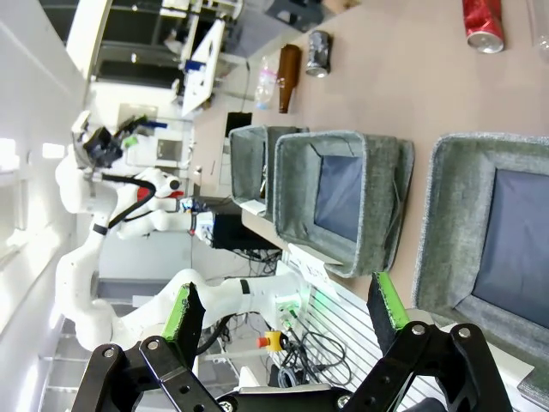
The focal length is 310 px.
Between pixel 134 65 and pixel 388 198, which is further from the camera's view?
pixel 134 65

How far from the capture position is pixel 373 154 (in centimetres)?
41.4

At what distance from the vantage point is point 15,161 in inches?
94.28

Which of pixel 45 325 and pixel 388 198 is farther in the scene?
pixel 45 325

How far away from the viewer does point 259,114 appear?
1.036 metres

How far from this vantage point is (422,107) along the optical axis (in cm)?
42.7

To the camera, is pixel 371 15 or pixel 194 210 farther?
pixel 194 210

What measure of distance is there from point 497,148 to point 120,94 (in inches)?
253.47

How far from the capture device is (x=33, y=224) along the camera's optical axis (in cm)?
295.0

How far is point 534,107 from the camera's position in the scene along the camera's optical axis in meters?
0.260

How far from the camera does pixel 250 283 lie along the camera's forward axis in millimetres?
974

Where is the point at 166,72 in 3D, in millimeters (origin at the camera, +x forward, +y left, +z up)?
(5641, 2194, 2827)

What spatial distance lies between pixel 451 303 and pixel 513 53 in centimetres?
33.8

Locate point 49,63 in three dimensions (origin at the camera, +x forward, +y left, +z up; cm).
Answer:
(294.5, 292.4, 192.8)

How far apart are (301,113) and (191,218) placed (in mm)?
1594

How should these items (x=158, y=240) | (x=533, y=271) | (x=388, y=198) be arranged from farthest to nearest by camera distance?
(x=158, y=240) → (x=388, y=198) → (x=533, y=271)

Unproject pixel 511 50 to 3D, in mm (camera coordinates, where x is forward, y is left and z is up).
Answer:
(275, -302, 206)

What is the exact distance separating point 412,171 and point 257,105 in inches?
25.75

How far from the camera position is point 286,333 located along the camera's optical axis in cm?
102.9

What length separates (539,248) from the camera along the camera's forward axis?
0.256m

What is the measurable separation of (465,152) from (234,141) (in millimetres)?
730

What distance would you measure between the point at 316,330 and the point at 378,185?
24.59 inches

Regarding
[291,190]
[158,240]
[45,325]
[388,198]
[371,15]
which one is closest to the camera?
[388,198]
